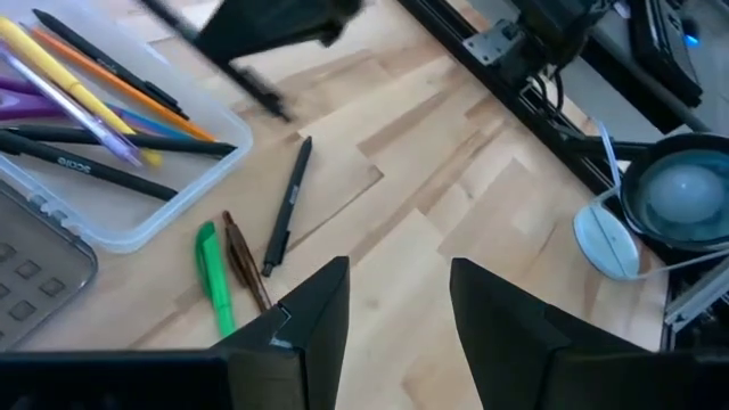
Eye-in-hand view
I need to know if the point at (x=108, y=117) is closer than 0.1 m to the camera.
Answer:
no
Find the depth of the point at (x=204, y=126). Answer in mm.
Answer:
I'd estimate 304 mm.
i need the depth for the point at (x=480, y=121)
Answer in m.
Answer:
0.503 m, roughly.
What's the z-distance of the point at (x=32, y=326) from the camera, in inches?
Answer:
Depth: 8.0 in.
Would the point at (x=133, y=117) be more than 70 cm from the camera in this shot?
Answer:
no
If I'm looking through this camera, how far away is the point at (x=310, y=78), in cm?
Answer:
Roughly 40.1 cm.
